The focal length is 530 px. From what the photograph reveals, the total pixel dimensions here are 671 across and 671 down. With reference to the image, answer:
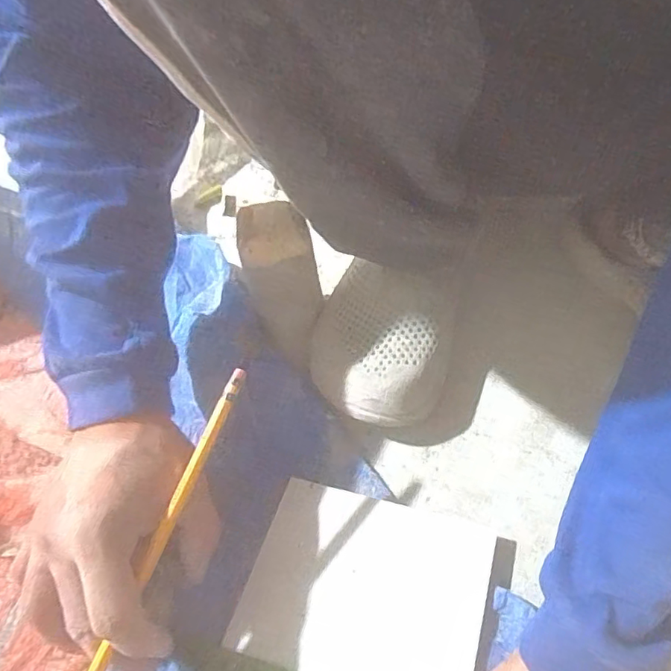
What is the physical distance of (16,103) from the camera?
12.57 inches

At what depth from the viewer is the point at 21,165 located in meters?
0.330

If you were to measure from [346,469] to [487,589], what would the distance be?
132 millimetres

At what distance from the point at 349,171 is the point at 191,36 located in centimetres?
8.4

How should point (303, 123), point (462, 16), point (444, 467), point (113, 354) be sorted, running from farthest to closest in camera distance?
point (444, 467)
point (113, 354)
point (303, 123)
point (462, 16)

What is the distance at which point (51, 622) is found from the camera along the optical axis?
0.294 m

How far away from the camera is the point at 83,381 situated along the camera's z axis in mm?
319

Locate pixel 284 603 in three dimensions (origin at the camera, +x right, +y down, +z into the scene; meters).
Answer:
(-0.029, 0.168, 0.327)

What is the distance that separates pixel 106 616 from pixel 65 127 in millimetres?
251

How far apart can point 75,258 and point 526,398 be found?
1.059 ft

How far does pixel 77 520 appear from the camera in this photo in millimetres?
279

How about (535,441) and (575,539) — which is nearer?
(575,539)

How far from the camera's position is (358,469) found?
38.7 cm

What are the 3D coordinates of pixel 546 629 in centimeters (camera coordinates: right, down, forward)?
(9.5, 13.3, 21.7)

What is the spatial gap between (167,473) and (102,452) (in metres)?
0.034

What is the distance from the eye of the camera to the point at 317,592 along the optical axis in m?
0.327

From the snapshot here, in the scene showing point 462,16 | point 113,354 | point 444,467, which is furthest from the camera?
point 444,467

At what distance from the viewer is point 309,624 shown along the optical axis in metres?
0.317

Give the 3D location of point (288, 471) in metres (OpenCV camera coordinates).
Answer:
(-0.030, 0.101, 0.390)

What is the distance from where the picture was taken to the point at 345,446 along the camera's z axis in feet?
1.325

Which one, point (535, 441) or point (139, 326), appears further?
point (535, 441)

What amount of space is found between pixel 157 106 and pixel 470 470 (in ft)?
1.015

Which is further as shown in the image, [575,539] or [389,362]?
[389,362]
